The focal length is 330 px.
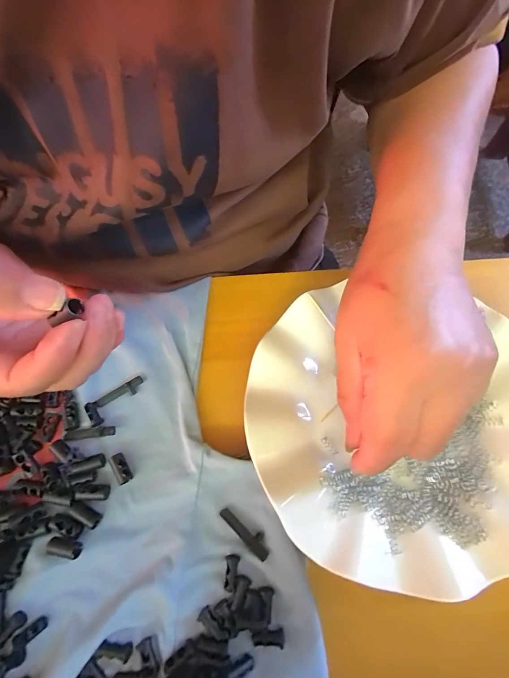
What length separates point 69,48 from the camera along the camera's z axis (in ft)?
0.48

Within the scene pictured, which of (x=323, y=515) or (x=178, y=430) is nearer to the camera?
(x=323, y=515)

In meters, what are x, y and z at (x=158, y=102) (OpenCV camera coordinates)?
(-0.044, -0.108, 0.148)

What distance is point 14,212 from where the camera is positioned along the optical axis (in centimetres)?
21.0

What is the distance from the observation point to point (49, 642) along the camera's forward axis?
0.17 m

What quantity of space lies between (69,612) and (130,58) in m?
0.28

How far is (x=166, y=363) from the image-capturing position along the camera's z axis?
235 mm

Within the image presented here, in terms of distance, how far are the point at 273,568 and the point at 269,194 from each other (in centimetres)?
25.1

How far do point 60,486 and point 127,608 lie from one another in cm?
7.9

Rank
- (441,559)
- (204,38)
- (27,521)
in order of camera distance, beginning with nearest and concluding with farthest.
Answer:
(204,38), (441,559), (27,521)

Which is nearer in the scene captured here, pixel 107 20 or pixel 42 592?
pixel 107 20

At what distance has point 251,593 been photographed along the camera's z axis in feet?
0.58

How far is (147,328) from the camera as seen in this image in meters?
0.24

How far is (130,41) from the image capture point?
140 mm

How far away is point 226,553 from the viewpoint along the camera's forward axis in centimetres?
18.8

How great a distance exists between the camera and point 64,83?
158mm

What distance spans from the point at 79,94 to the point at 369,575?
28.1 centimetres

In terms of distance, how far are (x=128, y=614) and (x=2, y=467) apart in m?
0.12

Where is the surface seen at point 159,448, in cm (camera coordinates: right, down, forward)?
(-6.2, 7.2, 21.2)

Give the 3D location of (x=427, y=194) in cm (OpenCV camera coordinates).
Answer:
(9.8, -8.2, 18.5)

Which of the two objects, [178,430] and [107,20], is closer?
[107,20]

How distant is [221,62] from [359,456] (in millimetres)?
195

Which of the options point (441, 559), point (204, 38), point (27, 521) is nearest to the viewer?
point (204, 38)
